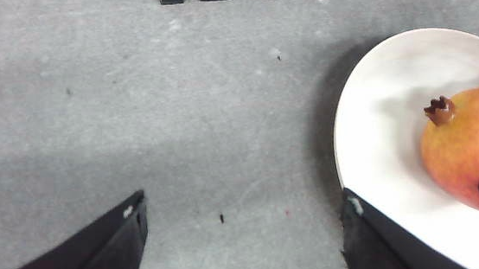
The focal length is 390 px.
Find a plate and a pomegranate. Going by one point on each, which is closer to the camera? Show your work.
Plate: pixel (372, 118), depth ≈ 29.0 cm
Pomegranate: pixel (471, 151), depth ≈ 22.4 cm
Depths: 22.4 < 29.0
Answer: pomegranate
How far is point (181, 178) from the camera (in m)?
0.250
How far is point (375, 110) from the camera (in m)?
0.293
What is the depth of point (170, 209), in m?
0.242
